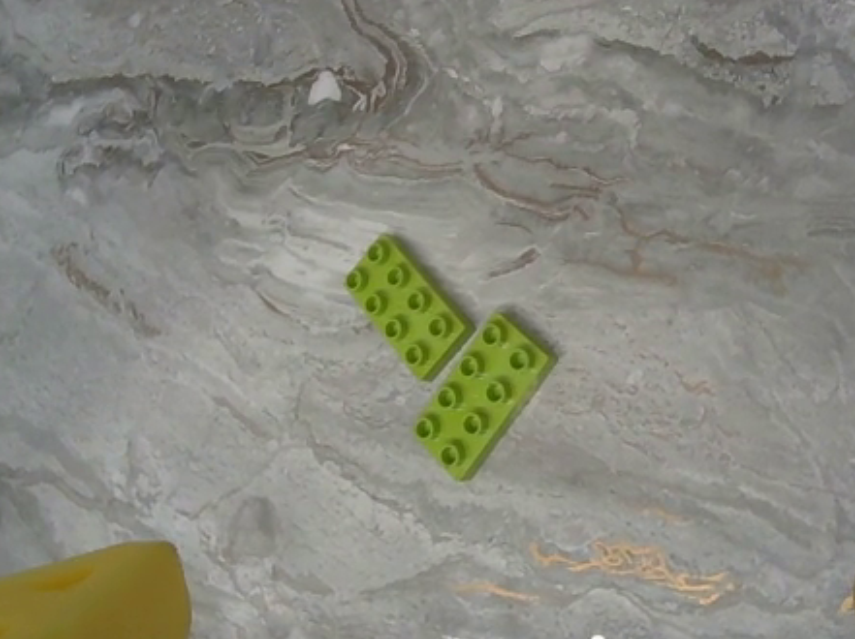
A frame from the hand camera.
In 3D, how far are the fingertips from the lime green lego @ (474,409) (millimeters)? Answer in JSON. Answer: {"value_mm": 214}
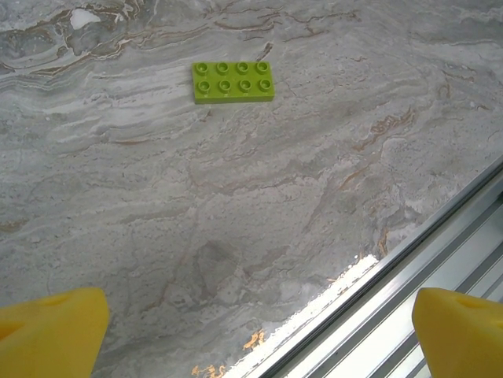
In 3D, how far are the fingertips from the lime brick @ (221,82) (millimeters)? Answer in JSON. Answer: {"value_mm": 188}
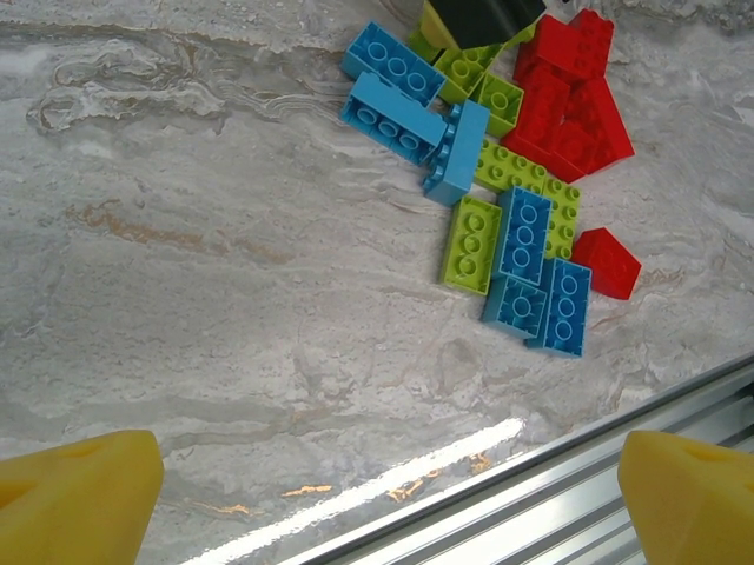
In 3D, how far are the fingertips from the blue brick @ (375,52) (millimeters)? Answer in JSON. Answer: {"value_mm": 284}
